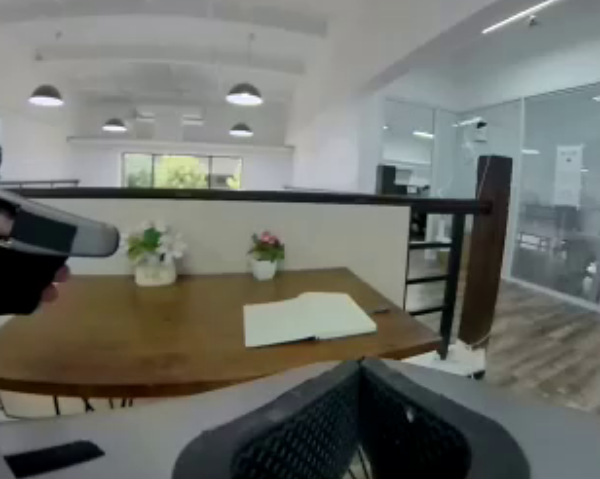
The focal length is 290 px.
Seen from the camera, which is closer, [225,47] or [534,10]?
[534,10]

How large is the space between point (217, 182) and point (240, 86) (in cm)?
211.4

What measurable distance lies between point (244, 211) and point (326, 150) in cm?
370.7

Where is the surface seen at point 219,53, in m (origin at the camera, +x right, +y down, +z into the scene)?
(-1.510, -3.143, 4.541)

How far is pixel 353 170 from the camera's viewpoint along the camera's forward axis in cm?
363.6

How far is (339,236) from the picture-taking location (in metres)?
1.12

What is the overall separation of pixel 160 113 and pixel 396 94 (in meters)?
4.60

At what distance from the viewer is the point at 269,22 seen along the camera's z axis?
3.76 m

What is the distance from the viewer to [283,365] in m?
0.53

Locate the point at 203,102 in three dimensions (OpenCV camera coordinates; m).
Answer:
(-2.020, -2.701, 5.567)

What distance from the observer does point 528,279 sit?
110.76 inches

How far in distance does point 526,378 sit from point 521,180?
258.2 centimetres

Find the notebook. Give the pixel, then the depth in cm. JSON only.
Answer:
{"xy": [308, 320], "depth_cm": 67.3}

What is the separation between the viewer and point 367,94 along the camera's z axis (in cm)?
325.1

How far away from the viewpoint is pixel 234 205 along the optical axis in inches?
40.10

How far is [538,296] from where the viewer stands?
2.48m

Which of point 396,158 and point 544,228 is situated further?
point 396,158
